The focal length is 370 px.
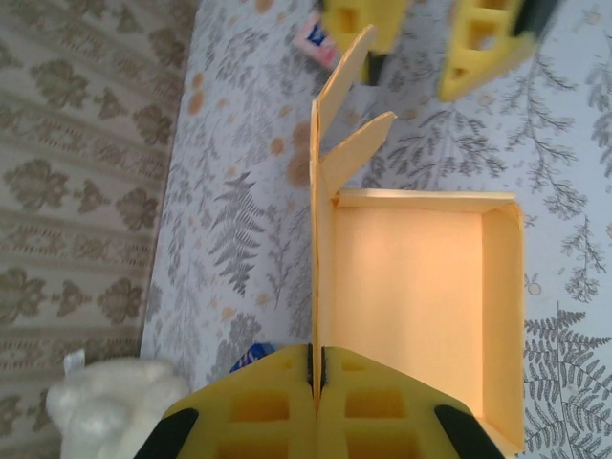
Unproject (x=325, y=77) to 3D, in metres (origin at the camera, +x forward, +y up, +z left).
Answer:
(0.429, 0.176, -0.019)

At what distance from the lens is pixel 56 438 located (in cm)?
48.6

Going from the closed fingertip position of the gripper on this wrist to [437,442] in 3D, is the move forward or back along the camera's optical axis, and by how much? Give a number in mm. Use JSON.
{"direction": "back", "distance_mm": 38}

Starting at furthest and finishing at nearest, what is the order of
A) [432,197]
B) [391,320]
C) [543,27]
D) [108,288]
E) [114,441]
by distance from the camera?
[108,288] → [114,441] → [391,320] → [432,197] → [543,27]

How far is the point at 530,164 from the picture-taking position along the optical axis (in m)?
0.285

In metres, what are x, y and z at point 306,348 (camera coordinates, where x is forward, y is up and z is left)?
(0.089, -0.028, 0.001)

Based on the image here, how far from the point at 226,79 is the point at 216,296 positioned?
0.315m

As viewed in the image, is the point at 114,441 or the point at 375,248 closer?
the point at 375,248

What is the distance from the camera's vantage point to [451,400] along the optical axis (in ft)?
0.213

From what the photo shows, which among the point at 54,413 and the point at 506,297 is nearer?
the point at 506,297

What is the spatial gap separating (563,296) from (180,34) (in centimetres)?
68.2

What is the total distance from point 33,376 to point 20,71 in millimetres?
384

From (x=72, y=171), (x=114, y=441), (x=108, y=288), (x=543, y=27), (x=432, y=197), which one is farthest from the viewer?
(x=108, y=288)

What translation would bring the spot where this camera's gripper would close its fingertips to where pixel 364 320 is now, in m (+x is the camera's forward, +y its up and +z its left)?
(0.142, -0.023, -0.033)

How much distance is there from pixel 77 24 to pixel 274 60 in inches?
11.30

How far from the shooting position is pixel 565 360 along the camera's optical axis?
0.815 ft

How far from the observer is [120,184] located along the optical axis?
0.559 m

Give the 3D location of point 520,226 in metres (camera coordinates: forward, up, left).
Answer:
(0.209, 0.002, -0.120)

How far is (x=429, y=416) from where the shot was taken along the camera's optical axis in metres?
0.060

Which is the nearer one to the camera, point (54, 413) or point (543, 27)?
point (543, 27)

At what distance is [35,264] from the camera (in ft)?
1.547

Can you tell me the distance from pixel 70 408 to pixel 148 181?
13.27 inches

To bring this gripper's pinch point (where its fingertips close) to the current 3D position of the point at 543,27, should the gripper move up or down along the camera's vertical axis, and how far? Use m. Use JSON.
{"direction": "up", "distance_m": 0.109}

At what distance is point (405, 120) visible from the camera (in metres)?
0.357

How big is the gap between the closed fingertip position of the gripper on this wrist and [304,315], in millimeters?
293

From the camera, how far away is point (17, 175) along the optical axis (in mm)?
458

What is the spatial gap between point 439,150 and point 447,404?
0.301 meters
